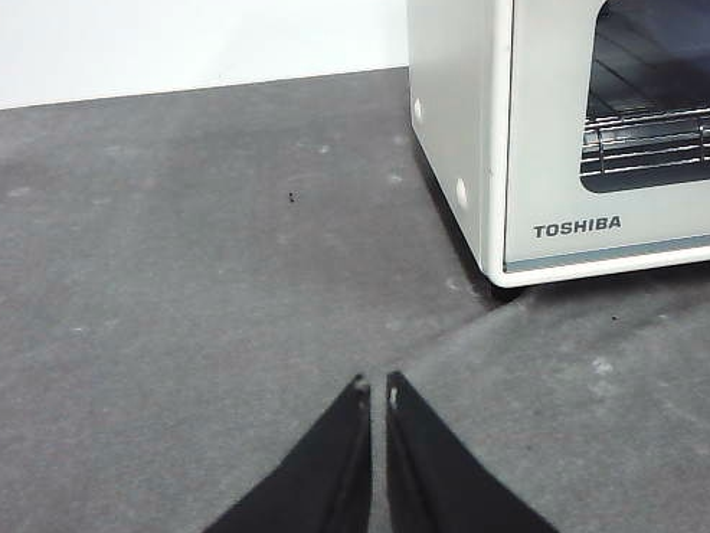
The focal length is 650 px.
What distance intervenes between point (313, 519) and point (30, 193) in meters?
0.497

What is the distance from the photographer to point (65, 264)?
0.414m

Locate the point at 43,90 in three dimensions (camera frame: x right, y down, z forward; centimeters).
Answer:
(-31.5, -17.9, 67.1)

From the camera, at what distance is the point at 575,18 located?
0.802 ft

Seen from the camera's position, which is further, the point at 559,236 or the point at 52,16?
the point at 52,16

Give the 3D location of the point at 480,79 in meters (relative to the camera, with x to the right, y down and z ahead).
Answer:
(0.053, -0.079, 0.270)

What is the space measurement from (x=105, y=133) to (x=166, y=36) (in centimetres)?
12.5

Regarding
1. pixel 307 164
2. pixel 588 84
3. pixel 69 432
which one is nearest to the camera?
pixel 588 84

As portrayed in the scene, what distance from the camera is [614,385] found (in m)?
0.289

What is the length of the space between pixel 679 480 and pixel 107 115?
57.7 cm

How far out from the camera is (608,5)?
0.246 metres

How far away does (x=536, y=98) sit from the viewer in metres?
0.262

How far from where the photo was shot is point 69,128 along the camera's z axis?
0.615 m

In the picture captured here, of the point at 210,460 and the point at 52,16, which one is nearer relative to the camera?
the point at 210,460

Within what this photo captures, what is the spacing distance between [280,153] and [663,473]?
373 mm

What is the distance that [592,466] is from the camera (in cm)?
25.6

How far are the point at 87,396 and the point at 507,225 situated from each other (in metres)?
0.211

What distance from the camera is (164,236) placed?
43.3 cm

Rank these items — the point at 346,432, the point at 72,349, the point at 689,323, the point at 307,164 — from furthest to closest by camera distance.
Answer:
1. the point at 307,164
2. the point at 72,349
3. the point at 689,323
4. the point at 346,432

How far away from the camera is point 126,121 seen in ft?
2.025

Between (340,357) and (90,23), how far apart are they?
1.611 feet

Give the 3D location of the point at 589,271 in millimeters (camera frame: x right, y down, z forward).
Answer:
(114, 2, 314)

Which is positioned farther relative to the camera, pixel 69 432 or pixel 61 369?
pixel 61 369
